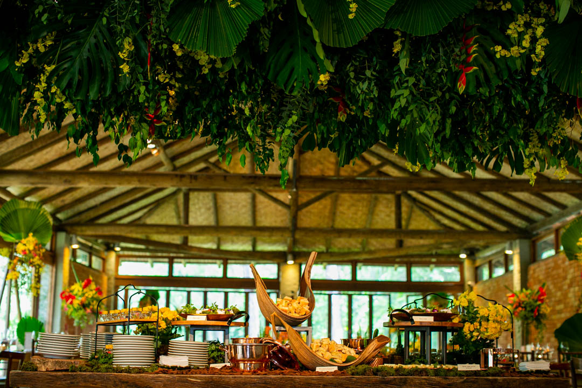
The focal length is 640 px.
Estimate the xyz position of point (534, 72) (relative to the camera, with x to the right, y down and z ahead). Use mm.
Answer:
(1040, -518, 2725)

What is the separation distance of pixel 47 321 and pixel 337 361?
1124 cm

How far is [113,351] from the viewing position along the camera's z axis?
357 centimetres

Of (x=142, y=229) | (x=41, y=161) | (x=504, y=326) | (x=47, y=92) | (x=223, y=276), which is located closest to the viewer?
(x=47, y=92)

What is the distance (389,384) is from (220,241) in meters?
13.7

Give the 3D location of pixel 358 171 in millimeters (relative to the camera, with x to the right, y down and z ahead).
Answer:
(1533, -511, 14594)

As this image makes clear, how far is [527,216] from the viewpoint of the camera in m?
13.5

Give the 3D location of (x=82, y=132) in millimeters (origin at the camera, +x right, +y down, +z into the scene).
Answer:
(-940, -276, 2883)

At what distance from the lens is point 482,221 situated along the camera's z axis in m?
15.1

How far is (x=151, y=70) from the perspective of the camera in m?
2.70

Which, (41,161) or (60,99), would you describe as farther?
(41,161)

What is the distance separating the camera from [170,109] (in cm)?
300

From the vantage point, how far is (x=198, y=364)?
12.3ft

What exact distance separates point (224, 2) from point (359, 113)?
85cm

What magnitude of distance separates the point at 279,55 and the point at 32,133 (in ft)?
3.70

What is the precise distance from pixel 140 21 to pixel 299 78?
2.23ft

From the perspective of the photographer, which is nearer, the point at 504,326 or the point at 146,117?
the point at 146,117

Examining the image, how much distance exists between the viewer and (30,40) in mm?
2545

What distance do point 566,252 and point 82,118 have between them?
8525mm

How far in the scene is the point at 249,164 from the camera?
1359 centimetres

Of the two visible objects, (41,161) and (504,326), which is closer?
(504,326)

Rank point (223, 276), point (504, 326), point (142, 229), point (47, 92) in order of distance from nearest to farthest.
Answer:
point (47, 92)
point (504, 326)
point (142, 229)
point (223, 276)

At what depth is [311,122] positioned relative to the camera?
9.97 feet
